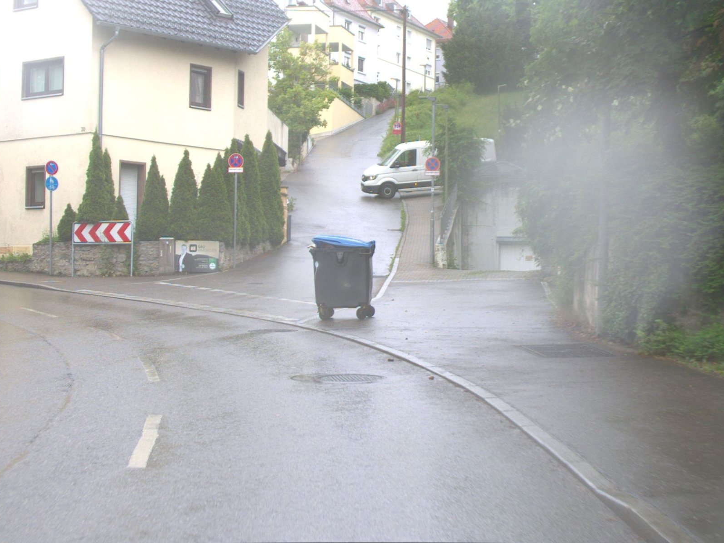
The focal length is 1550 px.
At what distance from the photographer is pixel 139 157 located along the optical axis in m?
45.4

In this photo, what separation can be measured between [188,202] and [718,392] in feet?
93.6

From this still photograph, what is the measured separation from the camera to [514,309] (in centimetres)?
2789

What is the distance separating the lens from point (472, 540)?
26.8 ft

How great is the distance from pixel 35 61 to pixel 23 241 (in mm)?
5369

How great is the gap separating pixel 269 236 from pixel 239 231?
2.25 metres

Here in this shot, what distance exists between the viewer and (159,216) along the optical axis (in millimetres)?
42130

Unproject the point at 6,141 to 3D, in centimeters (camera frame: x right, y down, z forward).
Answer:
(-1085, -394, 4724)

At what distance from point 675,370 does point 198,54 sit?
1265 inches

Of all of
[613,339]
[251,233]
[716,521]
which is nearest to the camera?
[716,521]

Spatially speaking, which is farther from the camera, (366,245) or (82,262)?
(82,262)

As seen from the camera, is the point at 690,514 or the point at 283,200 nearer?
the point at 690,514

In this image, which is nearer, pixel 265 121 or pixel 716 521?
pixel 716 521

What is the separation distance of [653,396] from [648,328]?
4.89 metres

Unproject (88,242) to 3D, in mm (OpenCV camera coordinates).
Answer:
(-7552, -804, 42778)

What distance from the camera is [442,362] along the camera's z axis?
18138 mm

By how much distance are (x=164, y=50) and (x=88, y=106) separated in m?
2.98

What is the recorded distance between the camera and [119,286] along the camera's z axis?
37.8 meters

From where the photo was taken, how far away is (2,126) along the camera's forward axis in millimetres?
47231

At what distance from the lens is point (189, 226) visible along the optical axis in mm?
42104

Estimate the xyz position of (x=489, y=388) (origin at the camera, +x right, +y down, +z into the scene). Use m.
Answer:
(1.27, 1.15, 15.38)

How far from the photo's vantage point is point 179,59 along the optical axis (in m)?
46.6

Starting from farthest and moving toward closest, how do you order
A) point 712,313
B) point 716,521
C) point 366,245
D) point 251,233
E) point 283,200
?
1. point 283,200
2. point 251,233
3. point 366,245
4. point 712,313
5. point 716,521
